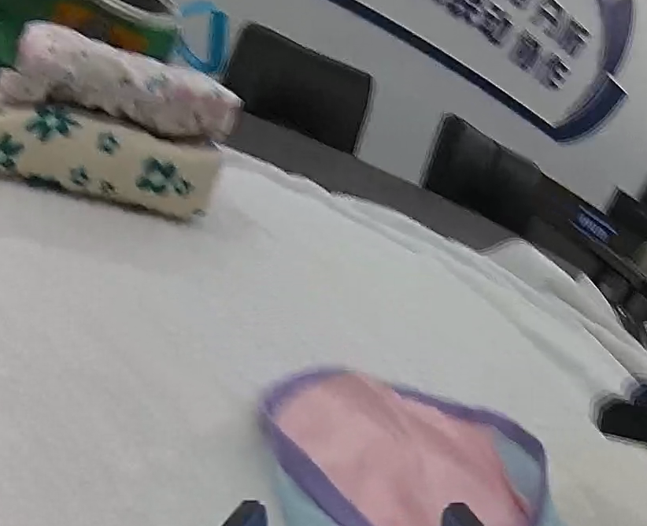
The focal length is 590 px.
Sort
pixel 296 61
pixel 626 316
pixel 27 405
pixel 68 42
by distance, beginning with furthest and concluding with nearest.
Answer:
pixel 296 61 → pixel 626 316 → pixel 68 42 → pixel 27 405

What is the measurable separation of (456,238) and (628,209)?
2.541 meters

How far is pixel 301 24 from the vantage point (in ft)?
8.600

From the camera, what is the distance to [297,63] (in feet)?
5.796

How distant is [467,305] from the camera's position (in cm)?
60.7

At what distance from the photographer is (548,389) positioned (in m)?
0.498

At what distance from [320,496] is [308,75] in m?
1.699

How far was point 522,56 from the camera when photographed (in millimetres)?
3049

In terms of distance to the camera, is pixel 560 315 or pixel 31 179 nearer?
pixel 31 179

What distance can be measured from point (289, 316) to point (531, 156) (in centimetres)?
335.7

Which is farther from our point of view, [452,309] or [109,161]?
[452,309]

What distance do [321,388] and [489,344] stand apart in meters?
0.266

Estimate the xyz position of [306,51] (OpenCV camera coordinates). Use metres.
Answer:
(-0.059, -0.674, 1.777)

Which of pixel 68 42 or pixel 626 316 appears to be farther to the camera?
pixel 626 316

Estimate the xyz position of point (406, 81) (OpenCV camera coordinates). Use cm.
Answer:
(41.4, -95.5, 293.5)

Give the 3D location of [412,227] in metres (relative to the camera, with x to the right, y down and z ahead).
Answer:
(0.116, -0.049, 0.770)

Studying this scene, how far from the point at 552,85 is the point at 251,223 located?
10.520 feet

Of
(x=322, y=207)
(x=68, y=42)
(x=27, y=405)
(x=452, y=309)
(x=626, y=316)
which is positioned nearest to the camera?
(x=27, y=405)

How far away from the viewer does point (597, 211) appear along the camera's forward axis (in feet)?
10.041

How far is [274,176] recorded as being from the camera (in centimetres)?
68.7

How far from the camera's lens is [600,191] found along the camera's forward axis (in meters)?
3.709

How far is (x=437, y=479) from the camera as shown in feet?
0.944

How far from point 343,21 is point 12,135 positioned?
258.1 cm
